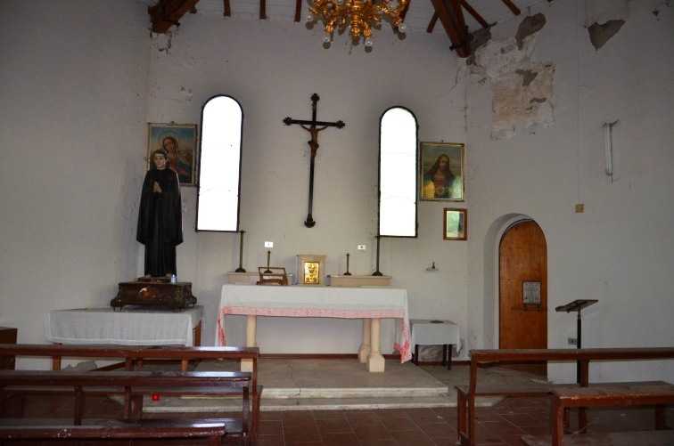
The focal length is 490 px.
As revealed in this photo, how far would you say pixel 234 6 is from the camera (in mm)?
8047

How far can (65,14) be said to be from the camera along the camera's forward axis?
607 centimetres

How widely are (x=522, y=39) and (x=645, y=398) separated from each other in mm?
6288

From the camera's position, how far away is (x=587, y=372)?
425 centimetres

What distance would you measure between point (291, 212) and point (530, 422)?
4.59 m

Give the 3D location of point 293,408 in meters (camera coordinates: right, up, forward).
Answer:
(-0.45, -1.95, 5.14)

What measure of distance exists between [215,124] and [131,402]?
505 centimetres

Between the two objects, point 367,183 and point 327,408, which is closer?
point 327,408

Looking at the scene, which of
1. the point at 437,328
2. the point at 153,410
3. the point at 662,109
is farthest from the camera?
the point at 437,328

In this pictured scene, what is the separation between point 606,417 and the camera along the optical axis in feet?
16.4

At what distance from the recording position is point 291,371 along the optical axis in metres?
6.43

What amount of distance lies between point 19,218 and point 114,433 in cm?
447

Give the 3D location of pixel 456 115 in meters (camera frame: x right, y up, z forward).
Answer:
(2.03, 1.84, 8.37)

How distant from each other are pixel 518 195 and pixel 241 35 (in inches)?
202

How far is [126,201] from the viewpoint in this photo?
23.6 ft

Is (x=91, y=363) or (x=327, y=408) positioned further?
(x=91, y=363)

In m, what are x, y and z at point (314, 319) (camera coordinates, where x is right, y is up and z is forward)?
(-0.36, -1.52, 7.71)

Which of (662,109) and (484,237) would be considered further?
(484,237)

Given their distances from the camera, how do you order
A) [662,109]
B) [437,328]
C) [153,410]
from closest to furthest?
[153,410] → [662,109] → [437,328]

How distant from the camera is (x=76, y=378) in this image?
306cm

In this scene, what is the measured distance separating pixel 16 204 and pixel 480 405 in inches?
223

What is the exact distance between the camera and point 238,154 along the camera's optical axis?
7973mm

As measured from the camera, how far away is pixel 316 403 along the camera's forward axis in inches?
207
